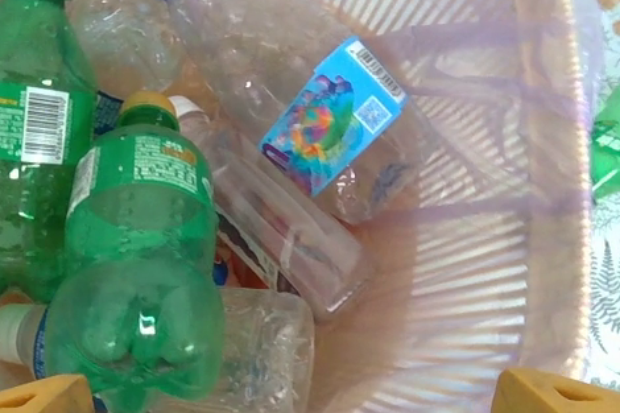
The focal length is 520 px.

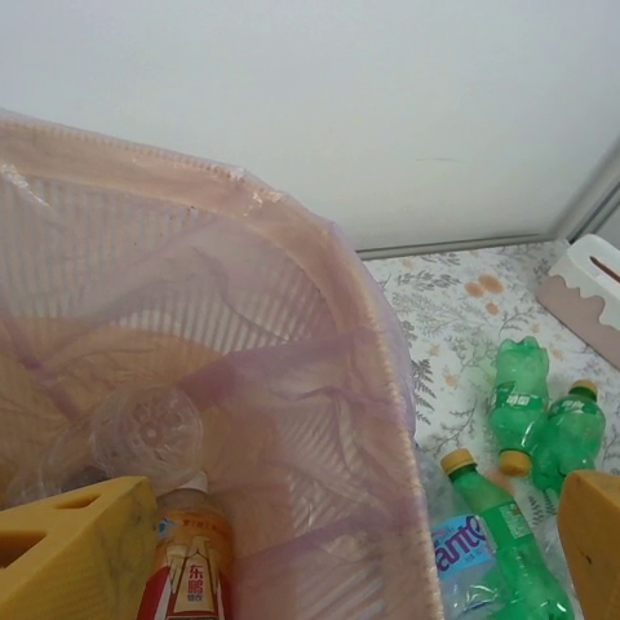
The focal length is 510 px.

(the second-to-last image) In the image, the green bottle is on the left.
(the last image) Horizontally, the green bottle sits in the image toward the right.
